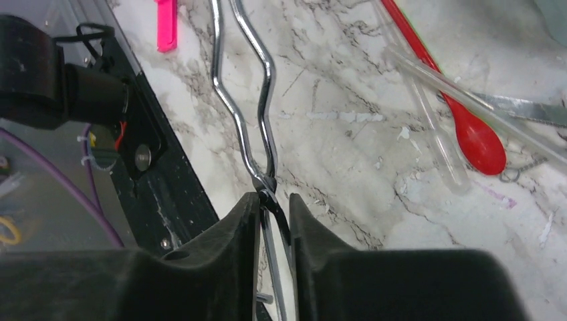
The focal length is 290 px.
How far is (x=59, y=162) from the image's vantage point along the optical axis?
0.448 metres

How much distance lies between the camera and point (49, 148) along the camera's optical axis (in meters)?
0.468

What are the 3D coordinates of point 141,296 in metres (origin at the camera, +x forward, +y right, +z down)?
(0.032, -0.016, 0.015)

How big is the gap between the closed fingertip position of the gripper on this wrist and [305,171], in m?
0.084

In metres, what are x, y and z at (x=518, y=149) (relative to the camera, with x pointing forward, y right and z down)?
(0.160, 0.130, -0.007)

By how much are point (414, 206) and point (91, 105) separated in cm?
32.9

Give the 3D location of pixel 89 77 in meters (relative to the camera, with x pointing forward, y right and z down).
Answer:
(0.308, -0.210, -0.091)

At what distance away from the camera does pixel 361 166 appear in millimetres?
207

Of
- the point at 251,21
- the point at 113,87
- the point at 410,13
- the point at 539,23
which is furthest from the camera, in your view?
the point at 113,87

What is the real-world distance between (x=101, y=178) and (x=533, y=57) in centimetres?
45.3

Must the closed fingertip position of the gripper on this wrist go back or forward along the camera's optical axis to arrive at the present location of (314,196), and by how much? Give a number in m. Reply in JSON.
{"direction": "forward", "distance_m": 0.076}

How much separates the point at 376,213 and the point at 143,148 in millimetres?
266

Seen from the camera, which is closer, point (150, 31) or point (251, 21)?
point (251, 21)

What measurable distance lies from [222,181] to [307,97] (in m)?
0.114

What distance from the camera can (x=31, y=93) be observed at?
9.69 inches

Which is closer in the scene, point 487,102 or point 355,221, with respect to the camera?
point 487,102

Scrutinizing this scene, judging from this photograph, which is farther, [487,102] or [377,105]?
[377,105]

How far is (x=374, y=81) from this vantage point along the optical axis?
203mm

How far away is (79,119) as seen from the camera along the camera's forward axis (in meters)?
0.310

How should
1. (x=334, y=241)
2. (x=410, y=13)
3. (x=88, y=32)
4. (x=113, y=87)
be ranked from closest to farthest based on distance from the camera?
(x=334, y=241)
(x=410, y=13)
(x=113, y=87)
(x=88, y=32)

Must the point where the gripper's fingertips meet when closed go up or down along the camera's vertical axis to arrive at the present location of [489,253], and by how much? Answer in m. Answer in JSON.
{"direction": "down", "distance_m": 0.033}

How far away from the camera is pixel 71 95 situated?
0.291 metres

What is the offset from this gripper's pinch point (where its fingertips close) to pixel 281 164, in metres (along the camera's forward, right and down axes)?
(0.092, 0.002, -0.017)

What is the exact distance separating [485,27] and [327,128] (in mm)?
114

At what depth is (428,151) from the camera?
0.604ft

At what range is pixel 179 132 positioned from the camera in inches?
12.16

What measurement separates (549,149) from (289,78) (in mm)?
174
